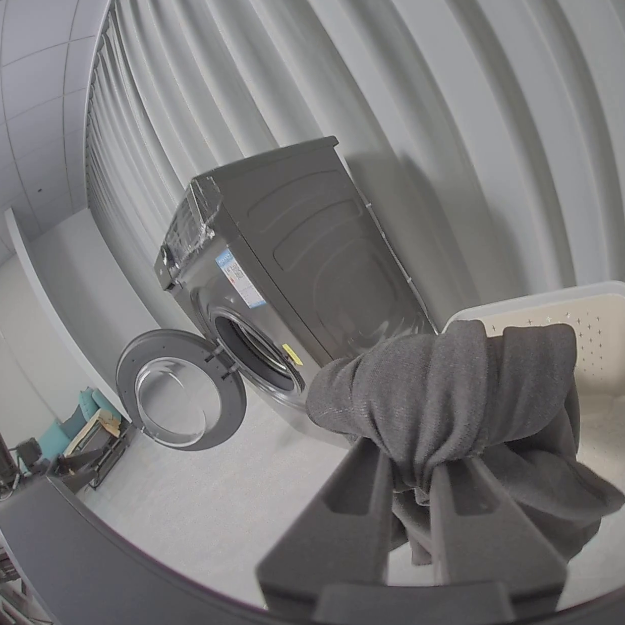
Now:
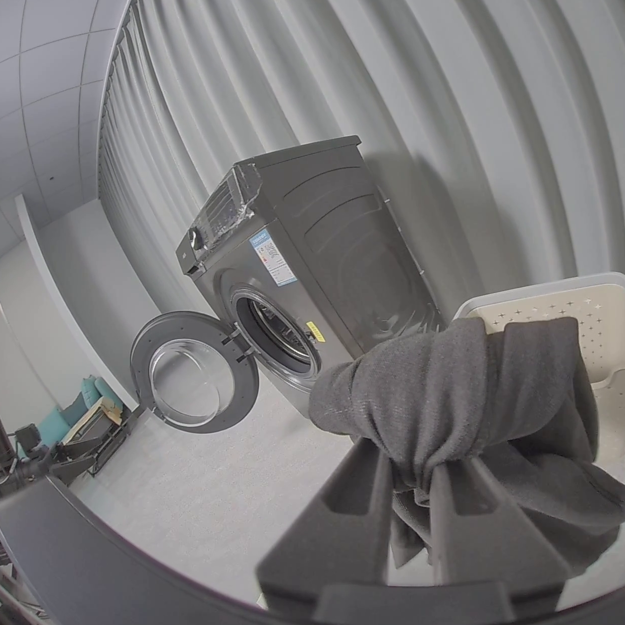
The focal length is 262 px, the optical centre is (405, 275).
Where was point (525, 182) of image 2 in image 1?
[518, 181]
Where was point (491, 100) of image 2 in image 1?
[478, 93]
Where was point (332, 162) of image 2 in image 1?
[306, 167]
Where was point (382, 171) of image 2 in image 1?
[364, 174]
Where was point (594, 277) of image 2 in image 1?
[594, 286]
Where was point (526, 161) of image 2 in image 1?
[518, 157]
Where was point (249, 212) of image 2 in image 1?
[210, 231]
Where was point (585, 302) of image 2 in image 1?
[585, 313]
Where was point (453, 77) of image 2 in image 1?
[436, 70]
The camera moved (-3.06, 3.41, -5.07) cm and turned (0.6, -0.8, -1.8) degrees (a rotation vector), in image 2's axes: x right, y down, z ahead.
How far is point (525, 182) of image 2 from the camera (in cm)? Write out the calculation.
Same point in image 1: (518, 181)
Lens distortion: too large to triangulate
Estimated depth ≈ 71.4 cm
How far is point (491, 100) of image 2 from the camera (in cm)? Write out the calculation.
Same point in image 1: (478, 93)
Lens distortion: too large to triangulate
Estimated depth ≈ 63.4 cm
